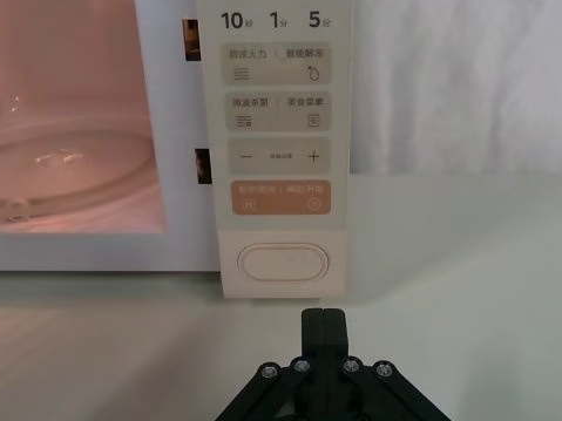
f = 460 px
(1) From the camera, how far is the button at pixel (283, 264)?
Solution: Approximately 29 cm.
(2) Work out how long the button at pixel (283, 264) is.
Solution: Around 6 cm, longest side.
